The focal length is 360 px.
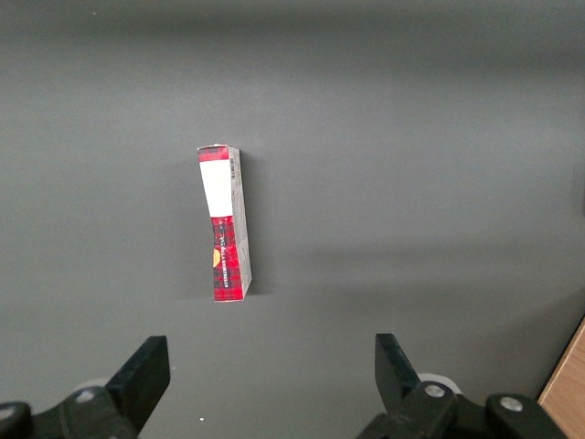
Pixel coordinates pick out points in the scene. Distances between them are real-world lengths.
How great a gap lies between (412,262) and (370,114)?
0.767 ft

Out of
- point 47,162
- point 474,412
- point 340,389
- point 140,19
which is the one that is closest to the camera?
point 474,412

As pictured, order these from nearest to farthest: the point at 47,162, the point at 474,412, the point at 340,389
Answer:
the point at 474,412 < the point at 47,162 < the point at 340,389

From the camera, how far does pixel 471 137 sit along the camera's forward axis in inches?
20.23

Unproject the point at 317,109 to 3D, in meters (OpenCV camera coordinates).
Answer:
(0.032, -0.165, 0.507)

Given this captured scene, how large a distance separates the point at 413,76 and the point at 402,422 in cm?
50.7

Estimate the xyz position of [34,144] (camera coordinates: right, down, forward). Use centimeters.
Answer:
(-38.1, -11.6, 51.4)

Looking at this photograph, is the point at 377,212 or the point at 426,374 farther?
the point at 426,374

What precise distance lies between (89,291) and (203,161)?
0.301m

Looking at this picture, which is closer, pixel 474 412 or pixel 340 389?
pixel 474 412

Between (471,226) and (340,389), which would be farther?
(340,389)

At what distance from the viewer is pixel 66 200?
529 millimetres

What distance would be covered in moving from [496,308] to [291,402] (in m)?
0.374

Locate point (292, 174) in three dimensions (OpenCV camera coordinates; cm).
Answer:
(-0.4, -7.4, 52.4)

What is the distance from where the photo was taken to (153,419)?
2.053 feet

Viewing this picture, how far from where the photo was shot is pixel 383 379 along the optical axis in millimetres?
125

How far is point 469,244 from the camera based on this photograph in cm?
54.5

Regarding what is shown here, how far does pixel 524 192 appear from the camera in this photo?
53.1 centimetres

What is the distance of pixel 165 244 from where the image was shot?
21.50 inches

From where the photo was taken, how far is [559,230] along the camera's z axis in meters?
0.543

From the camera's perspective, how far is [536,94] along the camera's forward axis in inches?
19.86

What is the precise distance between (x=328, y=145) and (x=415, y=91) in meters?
0.144

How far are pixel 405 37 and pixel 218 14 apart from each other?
0.852ft
